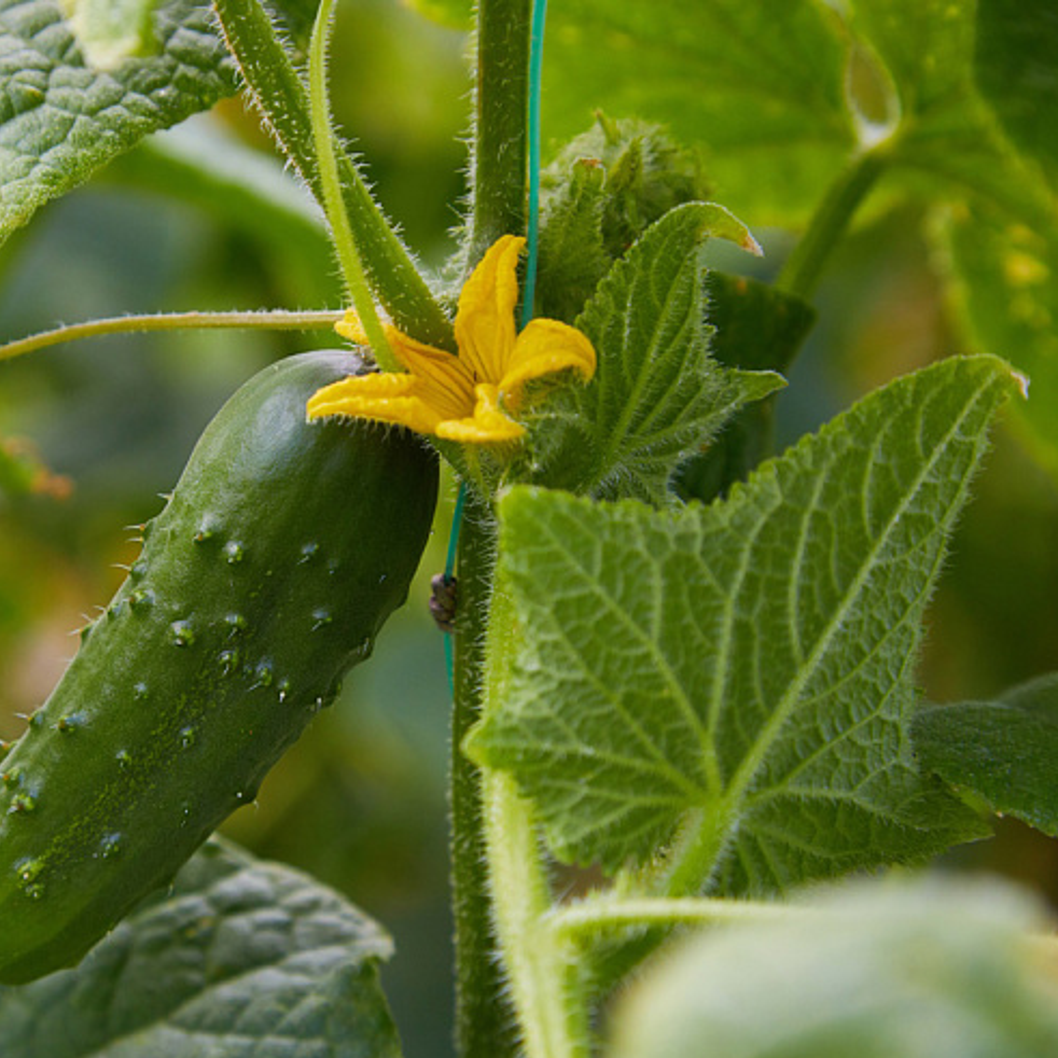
Tell me the distance from the viewpoint to the leaf located at (740, 651). Use inches. Roughly is fine.
11 inches.

If you measured straight from the cucumber located at (190, 675) to the flower petal located at (490, 311) with a ruler, what would you get? Use inches. Roughly is fine.
3 inches.

Range to the yellow flower? Use inches. Roughly is fine.
12 inches.

please estimate depth for the flower petal located at (490, 311)
Use inches. Roughly is fine.
12 inches.

camera to the cucumber located at (190, 675) distance pls
Use inches. Roughly is fine.
12 inches.

Say the depth of the spot at (757, 505). Use inches. Roughly is fine.
11 inches.

